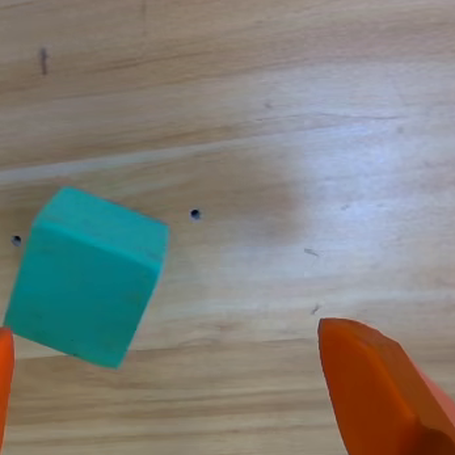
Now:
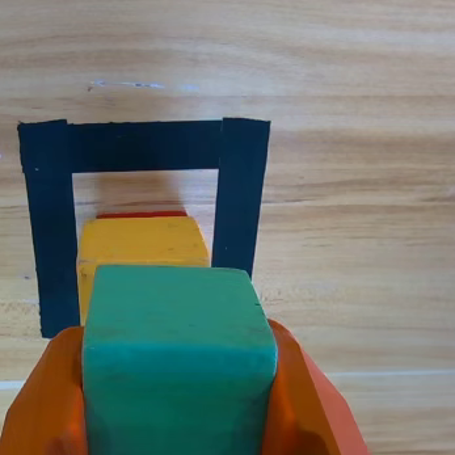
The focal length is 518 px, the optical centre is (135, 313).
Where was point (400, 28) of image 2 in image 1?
out of view
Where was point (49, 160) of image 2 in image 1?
out of view
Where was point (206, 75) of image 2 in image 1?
out of view
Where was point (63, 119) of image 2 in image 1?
out of view
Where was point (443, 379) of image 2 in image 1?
out of view
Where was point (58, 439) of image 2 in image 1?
on the gripper
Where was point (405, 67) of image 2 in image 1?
out of view
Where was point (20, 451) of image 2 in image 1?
on the gripper
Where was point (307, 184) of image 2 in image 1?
out of view
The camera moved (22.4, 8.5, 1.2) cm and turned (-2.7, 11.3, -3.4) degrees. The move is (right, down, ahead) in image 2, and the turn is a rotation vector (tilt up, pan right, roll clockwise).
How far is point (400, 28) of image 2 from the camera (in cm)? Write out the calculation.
Match in image 1: out of view, so can't triangulate
Depth ≈ 19.4 cm
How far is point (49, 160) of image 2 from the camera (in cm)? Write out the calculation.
Match in image 1: out of view, so can't triangulate
Depth ≈ 21.6 cm
